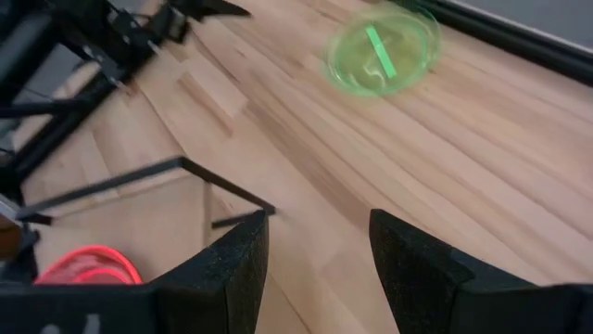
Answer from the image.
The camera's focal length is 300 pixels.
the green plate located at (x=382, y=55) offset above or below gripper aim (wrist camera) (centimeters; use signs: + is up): 5.8
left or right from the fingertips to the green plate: right
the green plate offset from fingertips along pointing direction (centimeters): 35.8
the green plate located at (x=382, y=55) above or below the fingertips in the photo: above
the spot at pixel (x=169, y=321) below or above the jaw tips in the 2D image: below
